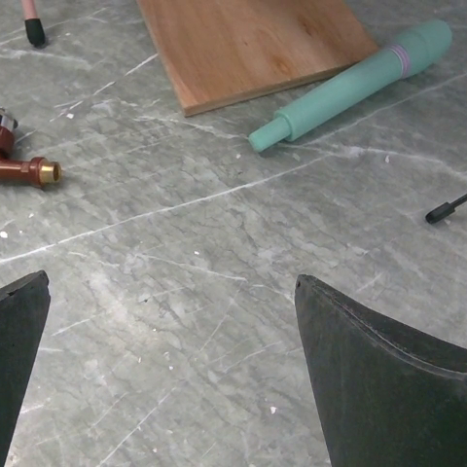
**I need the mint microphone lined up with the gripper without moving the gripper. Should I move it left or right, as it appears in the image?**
left

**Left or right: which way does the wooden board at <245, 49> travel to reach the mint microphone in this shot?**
right

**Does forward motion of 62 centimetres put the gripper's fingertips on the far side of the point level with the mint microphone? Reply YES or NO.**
YES

